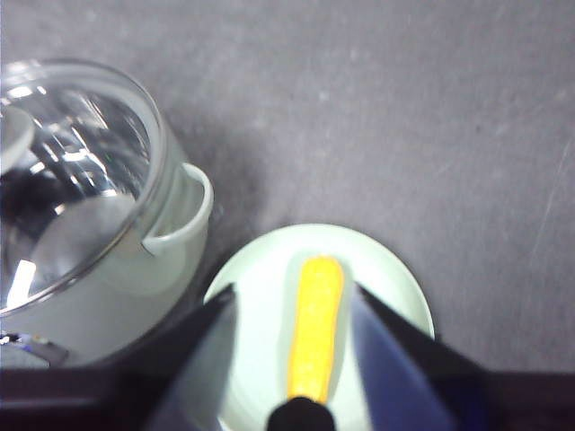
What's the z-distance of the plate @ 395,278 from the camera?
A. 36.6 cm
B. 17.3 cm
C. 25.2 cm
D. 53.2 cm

A.

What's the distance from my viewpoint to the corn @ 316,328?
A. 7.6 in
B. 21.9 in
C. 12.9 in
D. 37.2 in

C.

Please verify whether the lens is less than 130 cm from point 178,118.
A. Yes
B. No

A.

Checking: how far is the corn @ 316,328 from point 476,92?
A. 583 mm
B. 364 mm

B.

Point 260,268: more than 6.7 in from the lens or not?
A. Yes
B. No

A.

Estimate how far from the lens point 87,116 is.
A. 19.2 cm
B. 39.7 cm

B.

